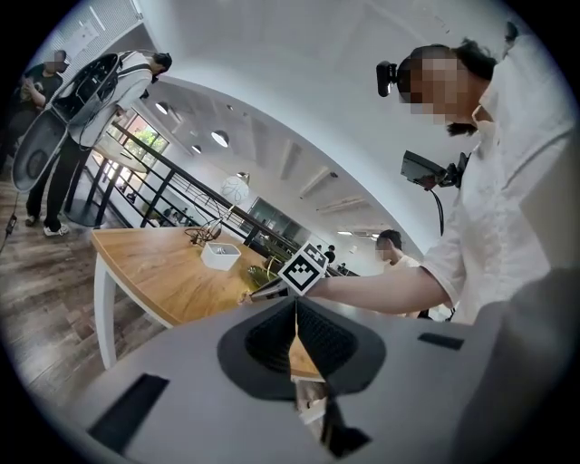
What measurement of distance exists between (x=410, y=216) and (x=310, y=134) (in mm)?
2110

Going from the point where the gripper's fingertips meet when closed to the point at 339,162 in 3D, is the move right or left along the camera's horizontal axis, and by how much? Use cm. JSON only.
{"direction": "right", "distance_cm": 60.0}

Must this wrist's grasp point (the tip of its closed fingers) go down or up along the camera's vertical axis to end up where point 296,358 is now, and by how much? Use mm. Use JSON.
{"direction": "down", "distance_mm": 281}

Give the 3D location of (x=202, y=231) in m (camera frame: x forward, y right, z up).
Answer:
(0.620, -0.453, 0.001)

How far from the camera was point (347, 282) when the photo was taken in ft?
0.845

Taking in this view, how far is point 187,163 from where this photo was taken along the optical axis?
4786mm

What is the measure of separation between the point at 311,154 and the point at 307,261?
6.154 ft

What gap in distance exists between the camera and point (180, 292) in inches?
10.14

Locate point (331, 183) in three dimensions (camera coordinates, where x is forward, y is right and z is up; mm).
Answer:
(4308, 1280, 1596)

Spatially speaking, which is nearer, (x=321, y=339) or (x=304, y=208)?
(x=321, y=339)

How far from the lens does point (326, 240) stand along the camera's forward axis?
6.311 meters

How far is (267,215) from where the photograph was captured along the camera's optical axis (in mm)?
6513

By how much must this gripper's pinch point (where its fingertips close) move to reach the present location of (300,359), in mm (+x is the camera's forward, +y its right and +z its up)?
(176, 13, -287)

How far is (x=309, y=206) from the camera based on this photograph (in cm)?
622.3

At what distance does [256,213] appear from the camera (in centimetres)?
641.9

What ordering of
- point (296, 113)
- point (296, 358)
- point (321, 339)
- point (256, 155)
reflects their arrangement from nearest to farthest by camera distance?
point (321, 339) < point (296, 358) < point (296, 113) < point (256, 155)

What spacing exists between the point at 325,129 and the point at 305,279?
2.083 metres

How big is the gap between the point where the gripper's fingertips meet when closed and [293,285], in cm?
14.4

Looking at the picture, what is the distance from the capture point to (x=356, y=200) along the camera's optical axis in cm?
420.5

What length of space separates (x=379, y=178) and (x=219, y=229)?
85.25 inches

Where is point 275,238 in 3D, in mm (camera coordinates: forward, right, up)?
(1543, -187, -81)

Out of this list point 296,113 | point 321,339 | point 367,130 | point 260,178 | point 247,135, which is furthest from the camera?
point 260,178

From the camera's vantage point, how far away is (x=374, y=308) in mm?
225

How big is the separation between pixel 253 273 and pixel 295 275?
437 millimetres

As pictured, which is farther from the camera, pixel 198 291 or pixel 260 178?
pixel 260 178

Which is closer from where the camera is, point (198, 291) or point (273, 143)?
point (198, 291)

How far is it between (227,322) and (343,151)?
2093mm
